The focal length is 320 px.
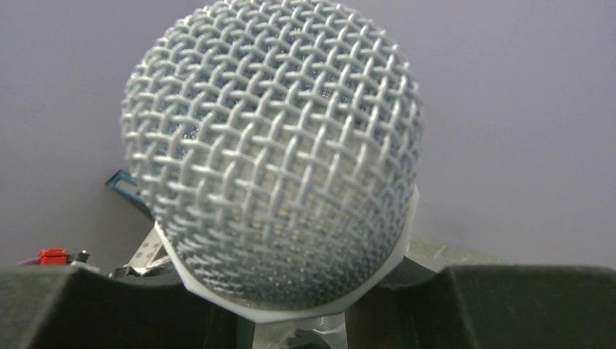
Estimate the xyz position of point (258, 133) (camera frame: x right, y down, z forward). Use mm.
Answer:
(-11, -8, 61)

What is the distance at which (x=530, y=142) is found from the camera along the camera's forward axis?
590mm

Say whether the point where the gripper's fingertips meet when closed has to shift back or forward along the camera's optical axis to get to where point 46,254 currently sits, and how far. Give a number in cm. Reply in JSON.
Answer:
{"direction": "forward", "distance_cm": 13.7}

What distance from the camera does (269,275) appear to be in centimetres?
6.3

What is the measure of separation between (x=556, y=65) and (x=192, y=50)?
0.631 m

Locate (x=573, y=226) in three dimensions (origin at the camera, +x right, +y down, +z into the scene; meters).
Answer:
(0.526, 0.108, 0.631)

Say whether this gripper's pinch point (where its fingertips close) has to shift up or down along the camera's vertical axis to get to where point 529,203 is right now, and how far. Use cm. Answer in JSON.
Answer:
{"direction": "down", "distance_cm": 4.4}

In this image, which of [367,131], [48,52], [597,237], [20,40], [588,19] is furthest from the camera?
[597,237]

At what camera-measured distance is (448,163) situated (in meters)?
0.696

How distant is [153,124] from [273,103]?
2.4 cm

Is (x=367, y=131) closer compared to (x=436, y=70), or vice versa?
(x=367, y=131)

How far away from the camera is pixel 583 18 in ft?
1.521

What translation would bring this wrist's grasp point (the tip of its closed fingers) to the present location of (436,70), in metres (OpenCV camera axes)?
(0.244, -0.216, 0.458)

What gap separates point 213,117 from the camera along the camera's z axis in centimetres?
6.1

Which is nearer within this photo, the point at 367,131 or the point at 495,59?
the point at 367,131

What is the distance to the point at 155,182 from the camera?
61 millimetres

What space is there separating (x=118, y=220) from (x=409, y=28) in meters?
0.750

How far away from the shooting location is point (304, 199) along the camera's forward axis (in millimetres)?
59

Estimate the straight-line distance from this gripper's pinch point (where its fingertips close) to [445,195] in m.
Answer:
0.672

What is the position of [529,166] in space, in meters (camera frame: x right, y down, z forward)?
(0.424, -0.012, 0.614)

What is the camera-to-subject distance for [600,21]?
1.499 feet

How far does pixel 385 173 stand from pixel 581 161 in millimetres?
686

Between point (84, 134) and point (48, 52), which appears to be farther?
point (84, 134)

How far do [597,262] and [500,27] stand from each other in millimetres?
525

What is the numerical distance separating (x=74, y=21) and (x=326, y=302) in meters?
0.739

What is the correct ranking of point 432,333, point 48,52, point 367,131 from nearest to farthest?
point 432,333 < point 367,131 < point 48,52

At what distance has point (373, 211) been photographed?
0.064m
